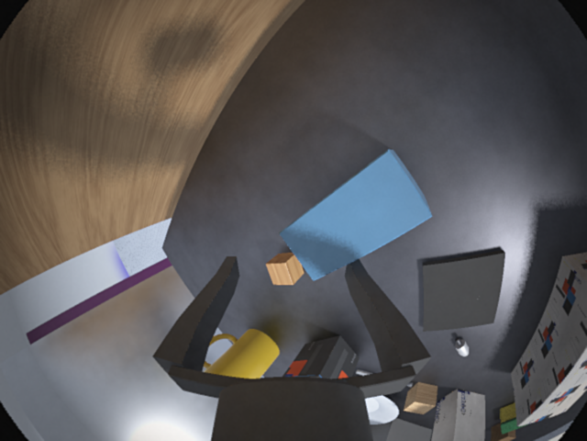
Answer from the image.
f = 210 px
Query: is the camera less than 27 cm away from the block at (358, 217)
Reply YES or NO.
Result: YES
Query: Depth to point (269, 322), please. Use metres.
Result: 0.287 m
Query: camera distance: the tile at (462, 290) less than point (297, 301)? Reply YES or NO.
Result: YES
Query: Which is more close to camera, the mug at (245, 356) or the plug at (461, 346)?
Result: the plug
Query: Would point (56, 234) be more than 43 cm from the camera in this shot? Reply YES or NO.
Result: NO
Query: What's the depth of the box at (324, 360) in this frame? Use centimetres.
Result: 19.8 cm
